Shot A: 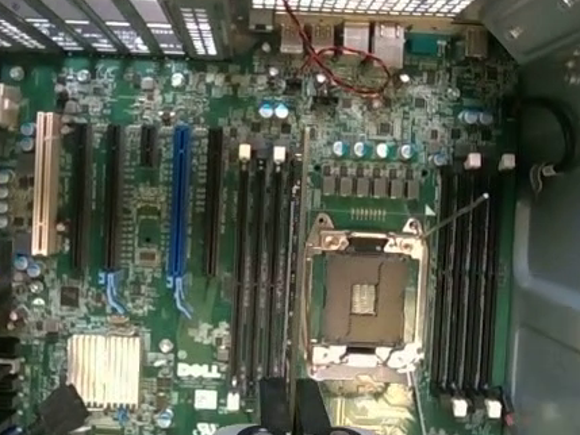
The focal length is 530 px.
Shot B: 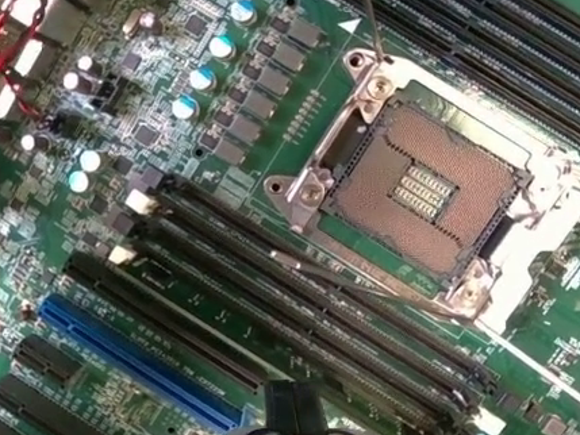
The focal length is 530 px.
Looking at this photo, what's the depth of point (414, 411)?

21.2 cm.

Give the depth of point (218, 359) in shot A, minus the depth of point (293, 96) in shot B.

13.2 cm.

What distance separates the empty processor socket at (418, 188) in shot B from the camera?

20.5 cm.

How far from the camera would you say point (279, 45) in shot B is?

19.3 cm.

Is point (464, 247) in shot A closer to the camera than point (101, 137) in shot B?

Nope.

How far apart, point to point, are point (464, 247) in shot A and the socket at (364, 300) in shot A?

7.0 cm.

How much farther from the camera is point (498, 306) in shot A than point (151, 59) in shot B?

14.4 cm.

